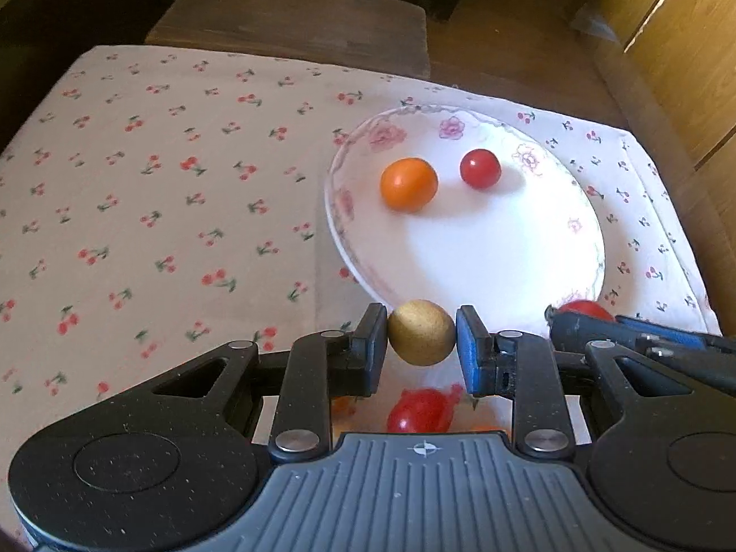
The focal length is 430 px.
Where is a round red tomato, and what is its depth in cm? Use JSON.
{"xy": [480, 168], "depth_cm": 29.2}
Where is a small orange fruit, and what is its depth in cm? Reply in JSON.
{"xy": [408, 184], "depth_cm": 25.9}
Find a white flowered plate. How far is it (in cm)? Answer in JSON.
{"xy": [509, 250], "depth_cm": 28.3}
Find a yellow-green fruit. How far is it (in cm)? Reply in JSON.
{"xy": [420, 329], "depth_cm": 14.2}
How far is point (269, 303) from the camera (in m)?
0.217
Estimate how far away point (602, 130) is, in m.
0.415
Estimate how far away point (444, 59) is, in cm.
86.4
